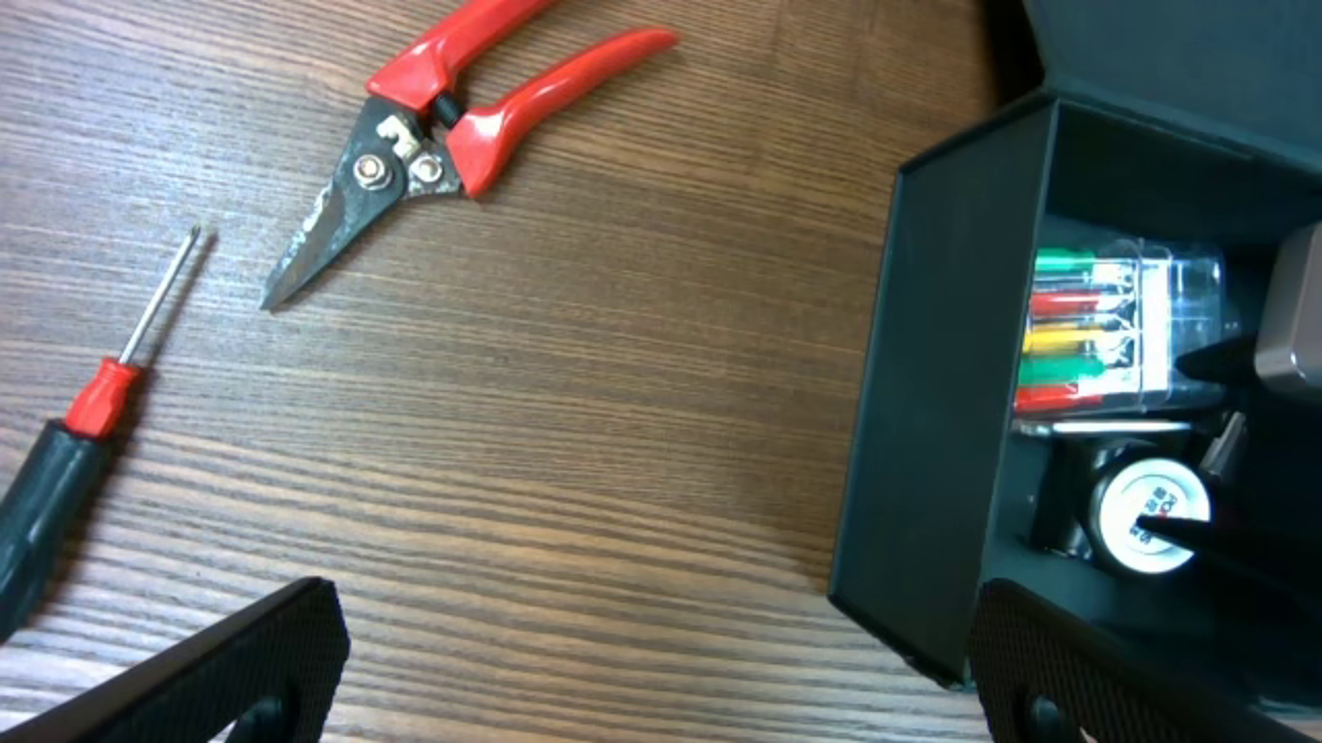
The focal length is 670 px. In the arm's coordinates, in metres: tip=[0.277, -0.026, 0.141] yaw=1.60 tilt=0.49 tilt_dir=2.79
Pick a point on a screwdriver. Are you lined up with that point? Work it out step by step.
Screwdriver: pixel (56, 481)
Spot straight below the gripper: (575, 463)
Gap right in the image ≈ -0.159 m
Gap up in the image ≈ -0.001 m
Image right, in the arm's axes = (cos(yaw), sin(yaw)) = (cos(1.60), sin(1.60)) = (-0.029, 1.000)
Image up, in the arm's axes = (-sin(yaw), cos(yaw)) = (-1.000, -0.029)
Move = gap right · image right + gap up · image up = -0.159 · (-0.029, 1.000) + (-0.001) · (-1.000, -0.029) = (0.006, -0.159) m
New position = tip + move = (0.277, -0.026) + (0.006, -0.159) = (0.283, -0.185) m
Length of the move = √(0.006² + (-0.159)²) = 0.159 m
Lined up (within 0.02 m)? 0.159 ≥ 0.02, so no
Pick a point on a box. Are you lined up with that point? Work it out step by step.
Box: pixel (1159, 145)
Spot straight below the gripper: (575, 463)
Gap right in the image ≈ 0.182 m
Gap up in the image ≈ 0.109 m
Image right, in the arm's axes = (cos(yaw), sin(yaw)) = (cos(1.60), sin(1.60)) = (-0.029, 1.000)
Image up, in the arm's axes = (-sin(yaw), cos(yaw)) = (-1.000, -0.029)
Move = gap right · image right + gap up · image up = 0.182 · (-0.029, 1.000) + 0.109 · (-1.000, -0.029) = (-0.114, 0.179) m
New position = tip + move = (0.277, -0.026) + (-0.114, 0.179) = (0.163, 0.153) m
Length of the move = √((-0.114)² + 0.179²) = 0.212 m
Lined up (within 0.02 m)? 0.212 ≥ 0.02, so no
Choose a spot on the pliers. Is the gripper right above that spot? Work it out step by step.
Pliers: pixel (401, 166)
Spot straight below the gripper: (575, 463)
Gap right in the image ≈ -0.060 m
Gap up in the image ≈ 0.103 m
Image right, in the arm's axes = (cos(yaw), sin(yaw)) = (cos(1.60), sin(1.60)) = (-0.029, 1.000)
Image up, in the arm's axes = (-sin(yaw), cos(yaw)) = (-1.000, -0.029)
Move = gap right · image right + gap up · image up = -0.060 · (-0.029, 1.000) + 0.103 · (-1.000, -0.029) = (-0.101, -0.063) m
New position = tip + move = (0.277, -0.026) + (-0.101, -0.063) = (0.176, -0.089) m
Length of the move = √((-0.101)² + (-0.063)²) = 0.119 m
Lined up (within 0.02 m)? 0.119 ≥ 0.02, so no
